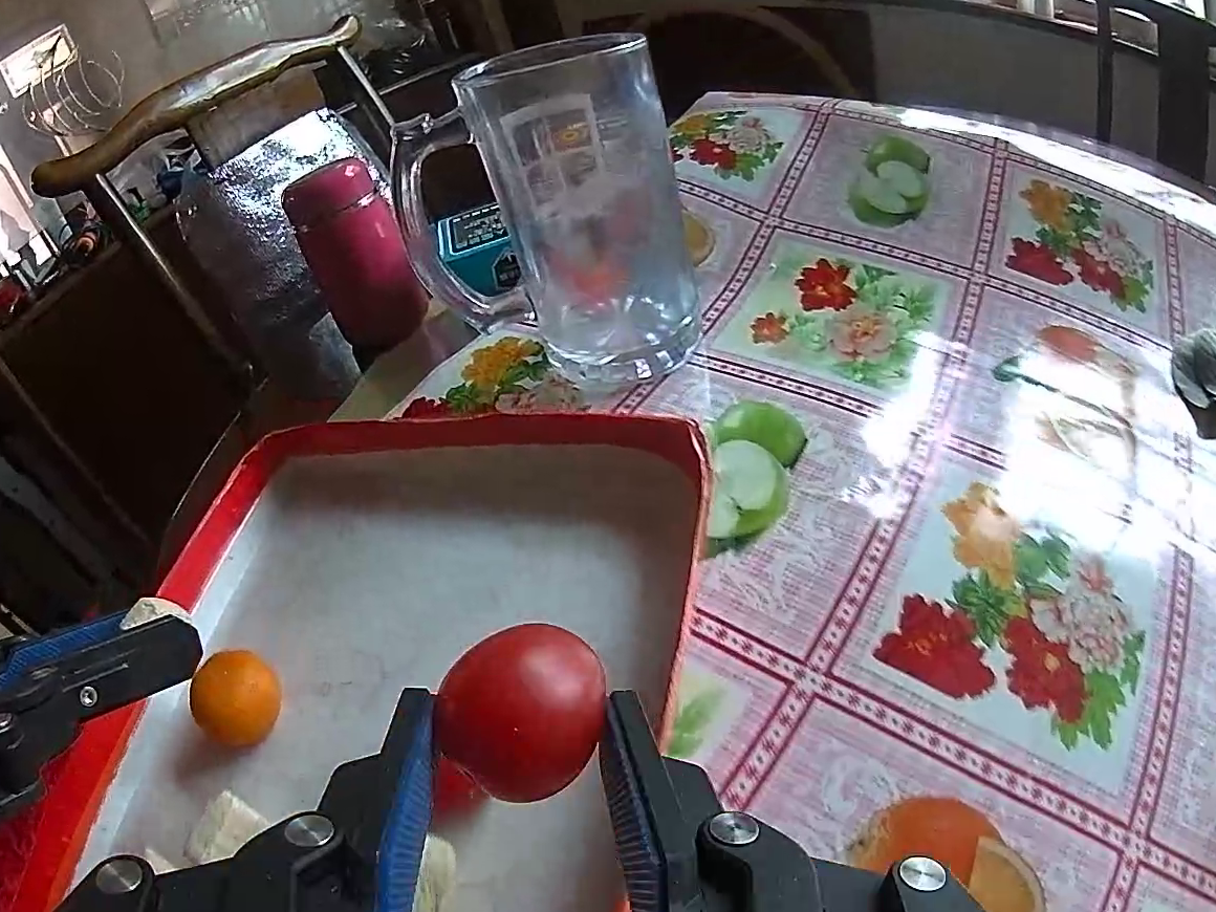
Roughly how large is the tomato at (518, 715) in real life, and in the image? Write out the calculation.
Actual size ≈ 3.2 cm
Opposite edges: (470, 774), (582, 639)
Size in the image = √((582 - 470)² + (774 - 639)²) = 175 px
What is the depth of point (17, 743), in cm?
9.8
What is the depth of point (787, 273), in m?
0.30
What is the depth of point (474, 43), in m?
1.18
